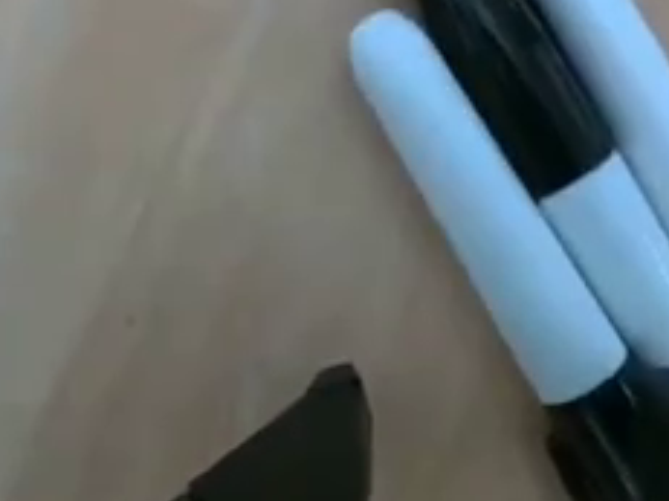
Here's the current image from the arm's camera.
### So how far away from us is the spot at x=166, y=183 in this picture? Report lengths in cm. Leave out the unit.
11.1

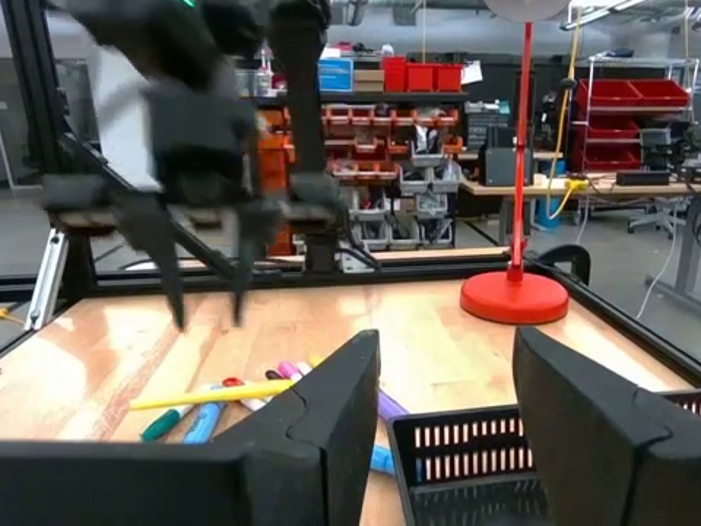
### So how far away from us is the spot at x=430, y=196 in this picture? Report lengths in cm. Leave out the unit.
228.2

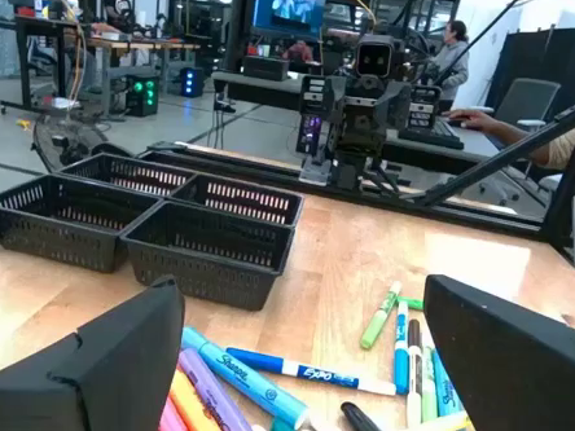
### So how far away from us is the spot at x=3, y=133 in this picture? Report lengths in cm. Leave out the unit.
337.2

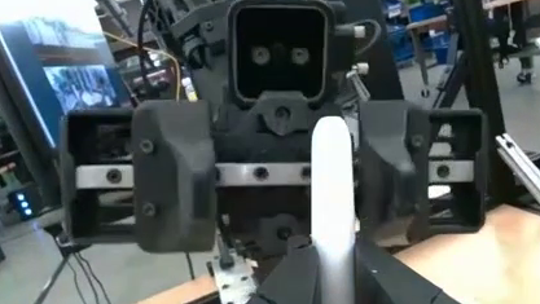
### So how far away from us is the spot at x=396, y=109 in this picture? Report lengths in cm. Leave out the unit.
16.9

